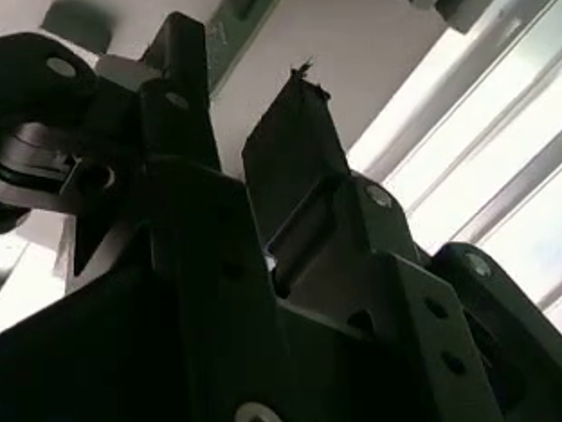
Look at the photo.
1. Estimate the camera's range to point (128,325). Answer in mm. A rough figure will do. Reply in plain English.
I'd estimate 78 mm.
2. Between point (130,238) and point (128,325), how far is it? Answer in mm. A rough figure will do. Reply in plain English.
approx 17 mm
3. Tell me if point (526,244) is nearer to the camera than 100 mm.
no
